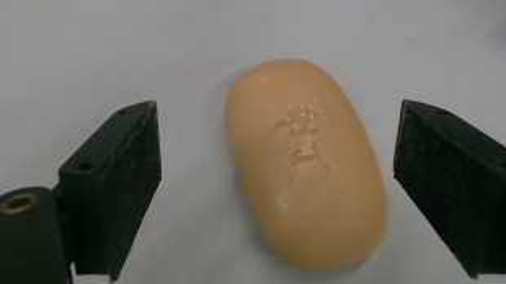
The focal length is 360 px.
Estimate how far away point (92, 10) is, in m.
0.202
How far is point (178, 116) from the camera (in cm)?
17.2
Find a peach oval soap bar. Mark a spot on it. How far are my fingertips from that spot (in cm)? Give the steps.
Where the fingertips would meet: pixel (271, 126), depth ≈ 11.4 cm
Peach oval soap bar: pixel (306, 162), depth ≈ 13.5 cm
Forward = object depth − fingertip depth = 13.5 − 11.4 = 2.1 cm
Right of the fingertips ≈ 1.5 cm
Down from the fingertips ≈ 1.5 cm
Distance = √(forward² + right² + down²) = √(2.1² + 1.5² + 1.5²) = 3.0 cm
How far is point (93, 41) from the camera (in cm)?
19.2
